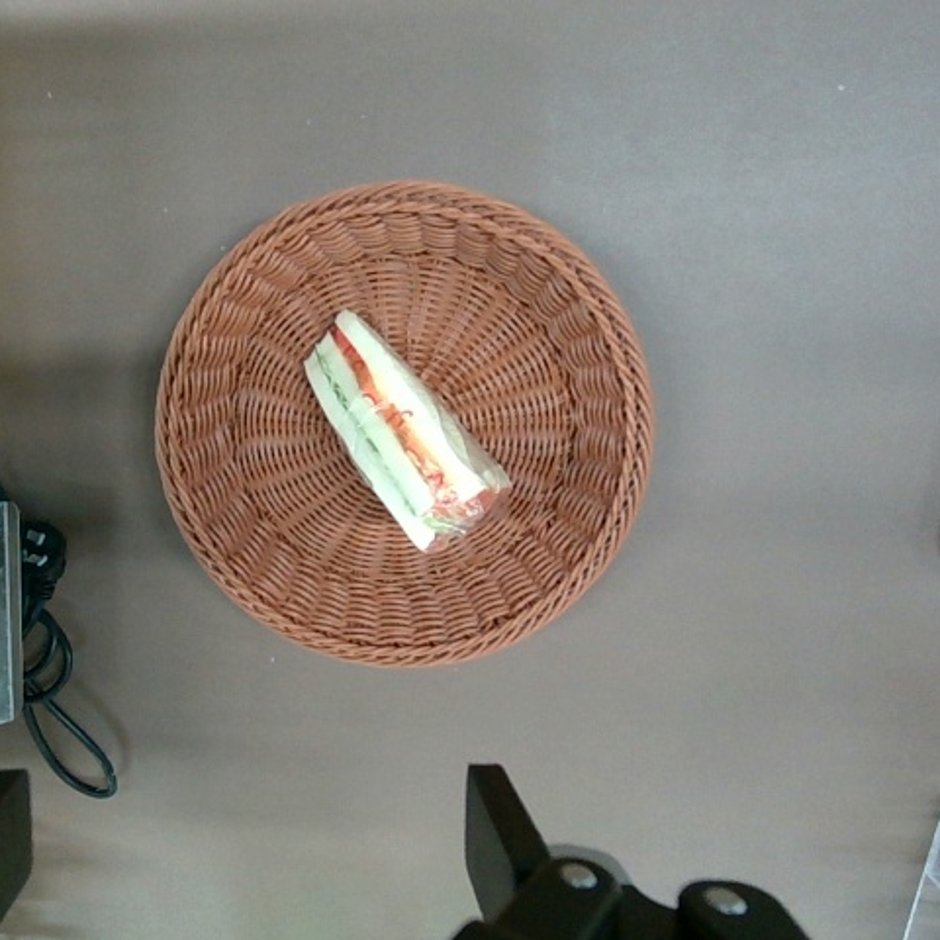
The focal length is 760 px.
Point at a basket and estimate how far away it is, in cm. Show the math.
Pixel: (568, 316)
Edge pixels: (155, 424), (653, 424)
Size in pixels = 653 - 155 = 498 px
Real size ≈ 29.0 cm
Depth = focal length · real size / size in pixels = 760 · 29.0 / 498 = 44.3 cm
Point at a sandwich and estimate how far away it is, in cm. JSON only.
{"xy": [402, 433], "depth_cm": 40.1}
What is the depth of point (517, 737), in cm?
56.3
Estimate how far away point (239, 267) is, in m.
0.42
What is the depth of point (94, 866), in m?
0.62
